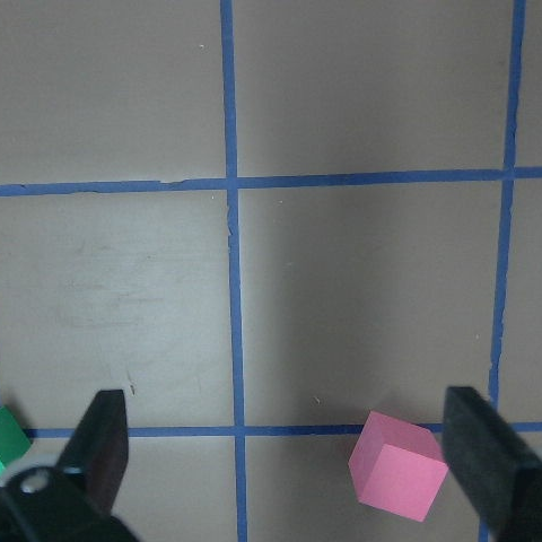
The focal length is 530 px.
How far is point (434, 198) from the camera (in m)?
0.462
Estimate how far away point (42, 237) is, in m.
0.482
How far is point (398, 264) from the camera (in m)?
0.475
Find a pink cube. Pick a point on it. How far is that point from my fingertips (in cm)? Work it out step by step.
Where the fingertips would meet: at (284, 398), depth ≈ 15.9 cm
Pink cube: at (399, 469), depth ≈ 44.5 cm
Ahead = object depth - fingertip depth = 44.5 - 15.9 = 28.6 cm
Right of the fingertips ≈ 11.8 cm
Down from the fingertips ≈ 13.0 cm
Straight-line distance = √(ahead² + right² + down²) = √(28.6² + 11.8² + 13.0²) = 33.6 cm
